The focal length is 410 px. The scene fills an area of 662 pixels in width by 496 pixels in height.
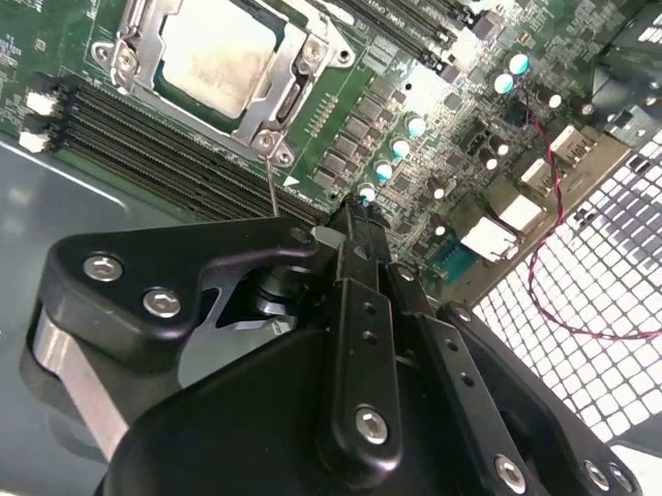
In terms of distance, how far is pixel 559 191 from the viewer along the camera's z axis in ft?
0.543

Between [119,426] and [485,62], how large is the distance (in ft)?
0.624

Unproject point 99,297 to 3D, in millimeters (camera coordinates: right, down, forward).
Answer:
(-36, 8, 65)

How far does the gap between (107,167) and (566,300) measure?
22.3 cm

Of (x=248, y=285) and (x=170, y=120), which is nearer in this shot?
(x=248, y=285)

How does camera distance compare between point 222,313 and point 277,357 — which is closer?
point 277,357

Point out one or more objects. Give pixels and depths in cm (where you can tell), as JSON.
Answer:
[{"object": "thin wire locking lever", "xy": [271, 186]}, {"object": "cpu cover", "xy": [297, 85], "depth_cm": 18.5}]

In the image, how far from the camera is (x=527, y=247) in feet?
0.628

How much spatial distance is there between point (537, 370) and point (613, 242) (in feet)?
0.186

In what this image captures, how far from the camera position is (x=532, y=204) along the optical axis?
0.187 meters

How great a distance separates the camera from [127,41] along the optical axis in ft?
0.579

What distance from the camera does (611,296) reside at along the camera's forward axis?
144mm

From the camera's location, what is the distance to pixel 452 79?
16.9 cm

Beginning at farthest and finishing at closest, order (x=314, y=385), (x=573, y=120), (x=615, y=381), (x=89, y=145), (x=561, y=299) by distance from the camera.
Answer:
1. (x=89, y=145)
2. (x=573, y=120)
3. (x=561, y=299)
4. (x=615, y=381)
5. (x=314, y=385)

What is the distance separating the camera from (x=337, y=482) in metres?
0.059

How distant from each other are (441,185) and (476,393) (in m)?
0.143

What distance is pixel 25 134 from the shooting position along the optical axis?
0.188m

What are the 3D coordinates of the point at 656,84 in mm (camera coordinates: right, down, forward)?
(126, -63, 157)
